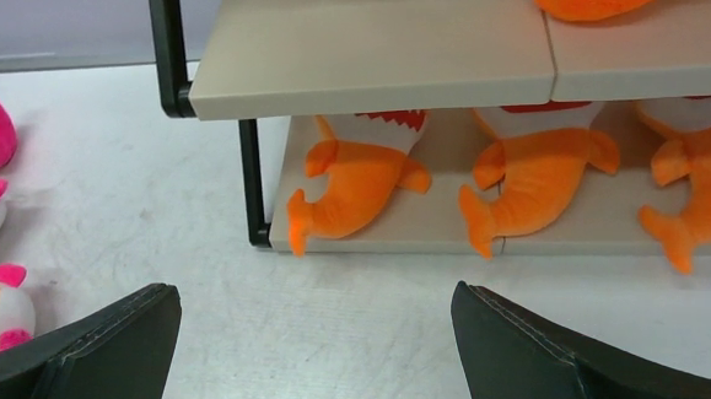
Compare the orange shark at 679,118 and the black shelf post at 174,81: which one is farther from the gripper's fingertips?
The orange shark.
When the orange shark at 679,118 is moved to the stuffed toy at 362,151, does it go right or left in the photo?
Left.
To place the stuffed toy at 362,151 at the black shelf post at 174,81, would a person move it down or up in the picture?
Up.
Would the gripper's fingertips pass the stuffed toy at 362,151 on a forward move of 0.57 meters?
Yes.
